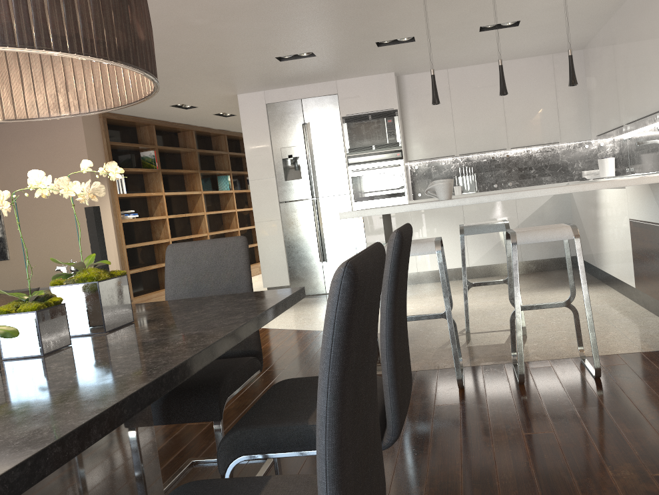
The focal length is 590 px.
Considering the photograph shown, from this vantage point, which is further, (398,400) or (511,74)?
(511,74)

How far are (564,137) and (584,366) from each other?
13.8 ft

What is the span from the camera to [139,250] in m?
8.19

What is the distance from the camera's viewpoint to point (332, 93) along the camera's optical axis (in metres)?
6.91

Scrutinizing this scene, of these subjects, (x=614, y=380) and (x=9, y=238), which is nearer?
(x=614, y=380)

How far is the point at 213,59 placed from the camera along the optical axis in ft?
18.1

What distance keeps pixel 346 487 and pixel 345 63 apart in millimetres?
5703

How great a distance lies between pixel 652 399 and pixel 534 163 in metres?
4.94

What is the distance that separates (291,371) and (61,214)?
4700 millimetres

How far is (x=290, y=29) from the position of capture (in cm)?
478

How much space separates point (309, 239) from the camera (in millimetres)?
7132

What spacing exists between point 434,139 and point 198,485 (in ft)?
20.1

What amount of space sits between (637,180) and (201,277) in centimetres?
241

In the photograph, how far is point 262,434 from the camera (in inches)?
62.6

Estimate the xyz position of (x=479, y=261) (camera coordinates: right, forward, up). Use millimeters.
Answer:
(1752, 6719, -161)

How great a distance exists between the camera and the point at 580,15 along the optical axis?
508 cm

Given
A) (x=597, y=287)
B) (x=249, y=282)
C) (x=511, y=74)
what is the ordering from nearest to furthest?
(x=249, y=282) → (x=597, y=287) → (x=511, y=74)

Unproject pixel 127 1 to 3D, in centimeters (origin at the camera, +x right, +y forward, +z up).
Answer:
(-47, 142, 57)

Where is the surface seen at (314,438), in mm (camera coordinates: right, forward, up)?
(-37, 1559, -502)

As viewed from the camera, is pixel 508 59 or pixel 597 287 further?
pixel 508 59

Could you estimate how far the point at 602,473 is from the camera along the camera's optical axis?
1.98 metres

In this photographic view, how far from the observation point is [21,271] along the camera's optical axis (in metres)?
7.71

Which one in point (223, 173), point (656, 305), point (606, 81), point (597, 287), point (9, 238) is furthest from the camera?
point (223, 173)
